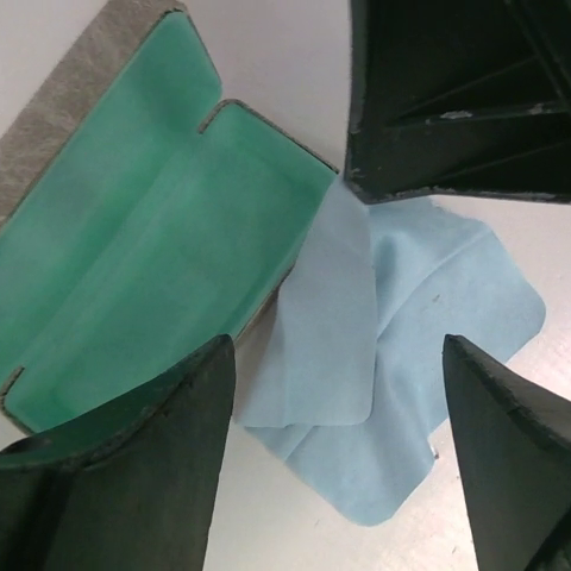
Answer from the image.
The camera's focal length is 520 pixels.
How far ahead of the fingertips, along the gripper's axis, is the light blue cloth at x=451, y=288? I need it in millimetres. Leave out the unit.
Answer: 59
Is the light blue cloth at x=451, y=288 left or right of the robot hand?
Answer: right
